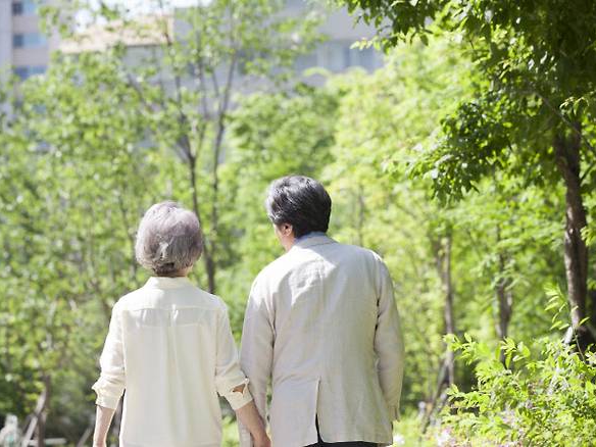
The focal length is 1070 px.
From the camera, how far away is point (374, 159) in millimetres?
14975

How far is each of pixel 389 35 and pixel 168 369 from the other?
3.61 m

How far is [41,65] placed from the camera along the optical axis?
61528mm

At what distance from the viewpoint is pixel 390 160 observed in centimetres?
819

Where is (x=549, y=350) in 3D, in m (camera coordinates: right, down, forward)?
(1.23, 0.62, 5.19)

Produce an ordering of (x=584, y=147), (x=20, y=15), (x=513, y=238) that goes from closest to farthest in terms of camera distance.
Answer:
(x=584, y=147), (x=513, y=238), (x=20, y=15)

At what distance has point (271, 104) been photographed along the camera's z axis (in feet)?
66.5

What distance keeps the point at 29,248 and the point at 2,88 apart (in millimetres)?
3512

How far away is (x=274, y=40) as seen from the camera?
61.3 ft

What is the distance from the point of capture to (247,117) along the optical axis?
20.6m

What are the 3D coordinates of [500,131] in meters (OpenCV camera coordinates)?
(1.40, -0.64, 7.36)

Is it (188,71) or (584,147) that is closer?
(584,147)

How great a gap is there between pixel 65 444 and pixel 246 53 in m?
20.0

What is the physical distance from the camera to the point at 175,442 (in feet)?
14.7

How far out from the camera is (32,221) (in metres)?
22.6

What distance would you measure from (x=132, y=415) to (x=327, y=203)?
1.24 m

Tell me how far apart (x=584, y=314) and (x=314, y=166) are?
1960cm

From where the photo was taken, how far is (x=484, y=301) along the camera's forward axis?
50.2 feet

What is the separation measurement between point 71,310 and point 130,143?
6066 mm

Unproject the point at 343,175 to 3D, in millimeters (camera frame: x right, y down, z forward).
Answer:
(802, -856, 18827)

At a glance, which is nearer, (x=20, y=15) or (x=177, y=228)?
(x=177, y=228)

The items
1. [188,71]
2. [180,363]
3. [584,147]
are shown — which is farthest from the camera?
[188,71]

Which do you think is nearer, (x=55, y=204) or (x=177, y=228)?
(x=177, y=228)
